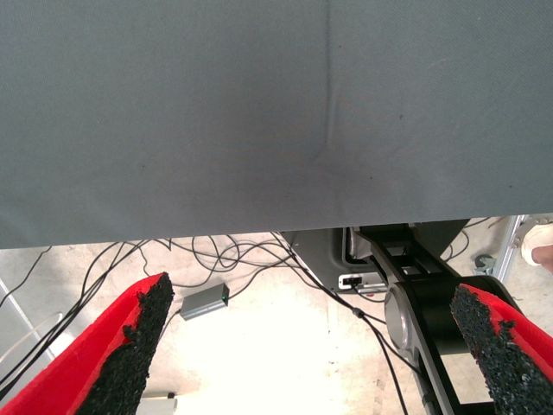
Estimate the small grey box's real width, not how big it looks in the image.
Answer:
roughly 9 cm
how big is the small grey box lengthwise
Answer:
roughly 22 cm
